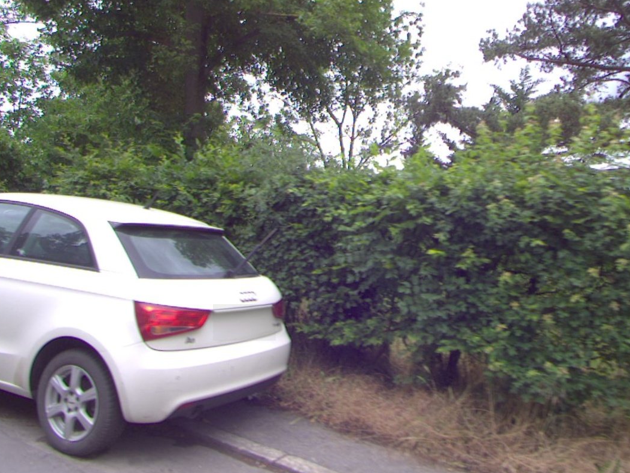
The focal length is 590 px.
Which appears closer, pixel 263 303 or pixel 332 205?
pixel 263 303

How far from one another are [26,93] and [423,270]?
1682cm

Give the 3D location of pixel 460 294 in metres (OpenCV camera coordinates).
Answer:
(1.06, 0.41, 4.17)

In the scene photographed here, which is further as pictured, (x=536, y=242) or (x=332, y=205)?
(x=332, y=205)

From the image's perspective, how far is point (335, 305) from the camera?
498cm

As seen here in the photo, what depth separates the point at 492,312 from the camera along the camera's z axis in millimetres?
4008

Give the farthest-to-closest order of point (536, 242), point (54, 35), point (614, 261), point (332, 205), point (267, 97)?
1. point (267, 97)
2. point (54, 35)
3. point (332, 205)
4. point (536, 242)
5. point (614, 261)

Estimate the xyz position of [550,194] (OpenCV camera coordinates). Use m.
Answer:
(1.58, -0.27, 3.83)

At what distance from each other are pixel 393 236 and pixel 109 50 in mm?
6711

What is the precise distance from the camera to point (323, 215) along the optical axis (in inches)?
195

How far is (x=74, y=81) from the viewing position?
1071 cm

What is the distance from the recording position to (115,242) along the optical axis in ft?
12.3

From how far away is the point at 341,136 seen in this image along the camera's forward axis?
59.2 ft

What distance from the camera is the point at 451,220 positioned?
13.7 feet

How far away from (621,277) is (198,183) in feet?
12.7

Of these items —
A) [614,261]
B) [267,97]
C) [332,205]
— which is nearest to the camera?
[614,261]

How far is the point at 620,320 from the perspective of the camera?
11.6 feet

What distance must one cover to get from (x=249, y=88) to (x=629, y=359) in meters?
13.8

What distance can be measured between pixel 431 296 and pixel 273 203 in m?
1.68

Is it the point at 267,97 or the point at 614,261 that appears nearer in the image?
the point at 614,261

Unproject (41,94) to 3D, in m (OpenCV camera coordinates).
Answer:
(-7.91, -3.98, 18.24)

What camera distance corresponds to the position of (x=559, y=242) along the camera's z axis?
393cm

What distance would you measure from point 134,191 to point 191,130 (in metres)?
3.18
